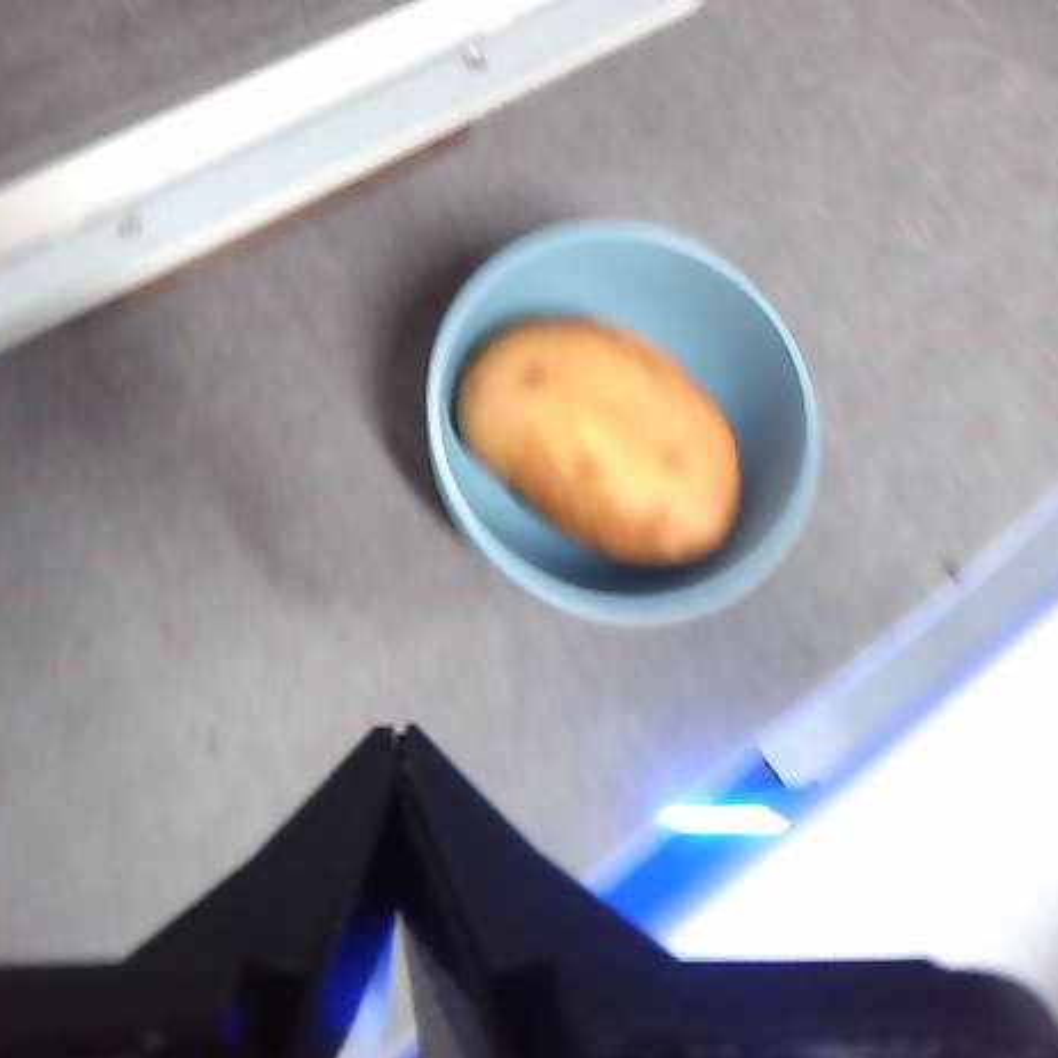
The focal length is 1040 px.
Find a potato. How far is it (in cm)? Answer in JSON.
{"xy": [589, 422], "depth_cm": 30.1}
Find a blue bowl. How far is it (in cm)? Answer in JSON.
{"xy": [644, 280], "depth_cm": 33.1}
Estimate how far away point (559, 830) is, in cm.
33.9
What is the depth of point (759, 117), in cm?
39.4
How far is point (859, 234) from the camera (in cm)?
39.4
